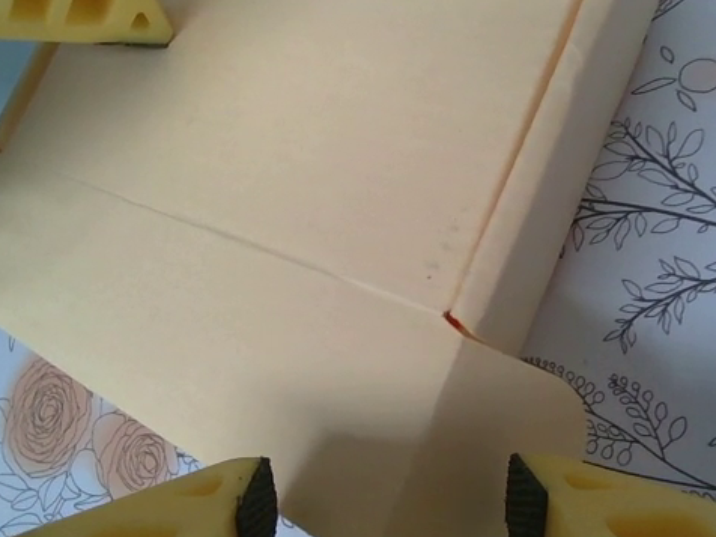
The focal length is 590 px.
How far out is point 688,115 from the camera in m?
0.12

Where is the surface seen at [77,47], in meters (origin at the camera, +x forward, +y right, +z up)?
(0.162, -0.077, 0.061)

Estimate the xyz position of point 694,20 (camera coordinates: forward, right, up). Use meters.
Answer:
(0.130, 0.078, 0.058)

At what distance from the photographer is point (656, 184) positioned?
12.4 cm

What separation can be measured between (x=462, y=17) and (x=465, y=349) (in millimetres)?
63

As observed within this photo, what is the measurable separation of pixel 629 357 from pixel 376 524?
6.2cm

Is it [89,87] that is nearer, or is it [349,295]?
[349,295]

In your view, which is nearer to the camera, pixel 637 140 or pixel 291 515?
pixel 291 515

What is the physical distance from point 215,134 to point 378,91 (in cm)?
3.9

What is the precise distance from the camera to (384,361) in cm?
9.7

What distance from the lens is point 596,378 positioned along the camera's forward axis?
119mm

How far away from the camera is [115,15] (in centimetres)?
12.6

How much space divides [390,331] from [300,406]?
2.1cm

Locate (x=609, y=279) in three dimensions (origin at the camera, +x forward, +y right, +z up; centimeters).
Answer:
(12.3, 5.4, -0.2)

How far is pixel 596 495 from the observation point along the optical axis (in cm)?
7.3

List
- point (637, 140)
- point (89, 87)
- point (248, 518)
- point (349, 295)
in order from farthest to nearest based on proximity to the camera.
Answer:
1. point (89, 87)
2. point (637, 140)
3. point (349, 295)
4. point (248, 518)

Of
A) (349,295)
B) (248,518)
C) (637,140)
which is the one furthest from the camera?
(637,140)

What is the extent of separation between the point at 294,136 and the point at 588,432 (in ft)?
0.28

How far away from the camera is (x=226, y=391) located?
0.11 meters

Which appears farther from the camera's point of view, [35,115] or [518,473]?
[35,115]

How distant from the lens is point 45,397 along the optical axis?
0.19 m

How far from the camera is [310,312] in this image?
0.11m

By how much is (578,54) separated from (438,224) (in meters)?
0.04
